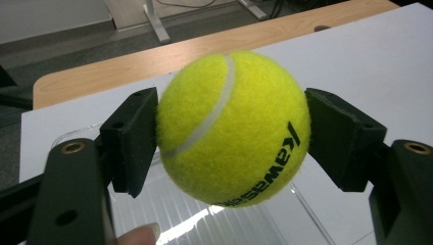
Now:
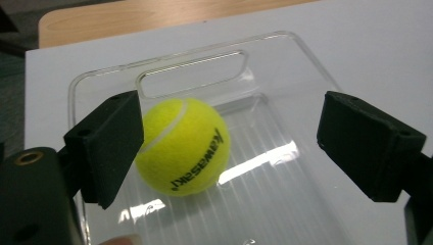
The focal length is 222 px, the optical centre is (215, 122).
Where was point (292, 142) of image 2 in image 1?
hidden
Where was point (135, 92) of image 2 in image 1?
on the gripper
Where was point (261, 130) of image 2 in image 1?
hidden
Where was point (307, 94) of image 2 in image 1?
hidden
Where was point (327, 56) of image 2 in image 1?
hidden
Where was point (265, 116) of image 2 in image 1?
hidden
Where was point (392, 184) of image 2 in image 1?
on the gripper
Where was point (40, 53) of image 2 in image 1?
[33, 113]
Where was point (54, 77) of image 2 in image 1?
[45, 132]
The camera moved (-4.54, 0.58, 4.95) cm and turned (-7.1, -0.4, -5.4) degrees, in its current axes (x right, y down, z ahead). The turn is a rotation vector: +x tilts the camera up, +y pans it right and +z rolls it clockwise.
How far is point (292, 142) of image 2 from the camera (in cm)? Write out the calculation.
In image 1: hidden, so can't triangulate
Estimated depth ≈ 19.7 cm
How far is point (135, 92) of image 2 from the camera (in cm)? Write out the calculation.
In image 1: it moves with the camera, so can't triangulate
Estimated depth ≈ 9.3 cm
